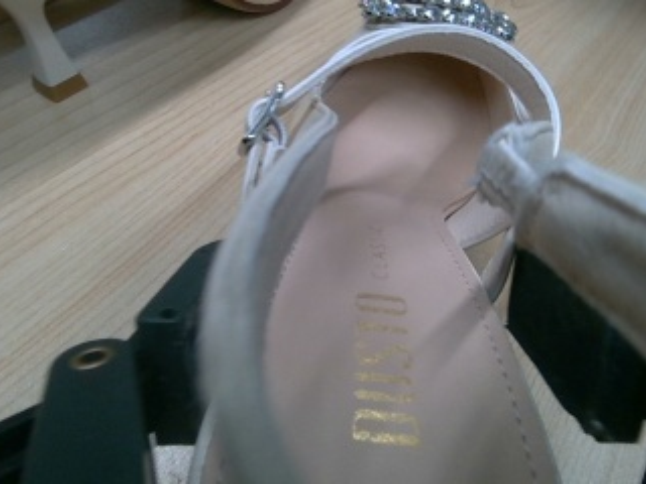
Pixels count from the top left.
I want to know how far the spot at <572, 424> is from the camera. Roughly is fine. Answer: That's 11 centimeters.
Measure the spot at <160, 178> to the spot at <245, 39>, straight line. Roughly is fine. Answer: roughly 9 centimeters
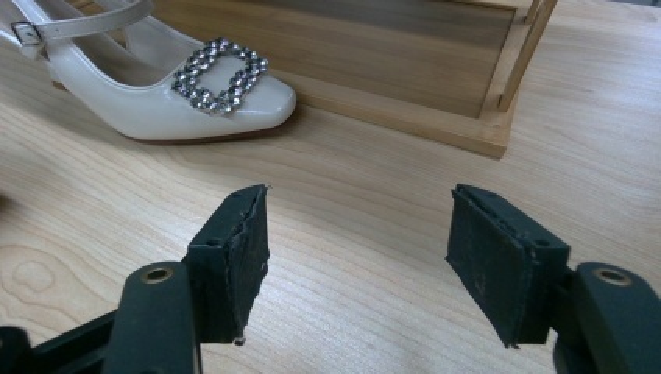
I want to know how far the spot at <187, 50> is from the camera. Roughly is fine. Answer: That's 23 centimeters.
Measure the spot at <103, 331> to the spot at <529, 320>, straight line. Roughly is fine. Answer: roughly 8 centimeters
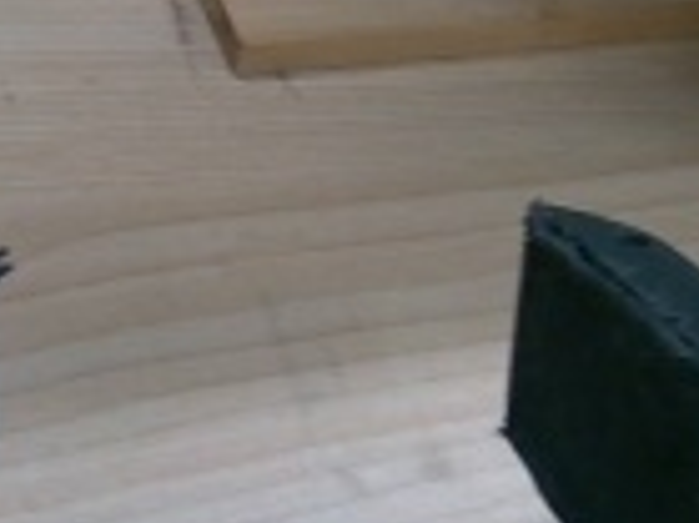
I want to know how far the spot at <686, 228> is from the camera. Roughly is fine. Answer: That's 25 centimeters.
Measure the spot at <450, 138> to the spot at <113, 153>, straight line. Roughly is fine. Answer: roughly 8 centimeters
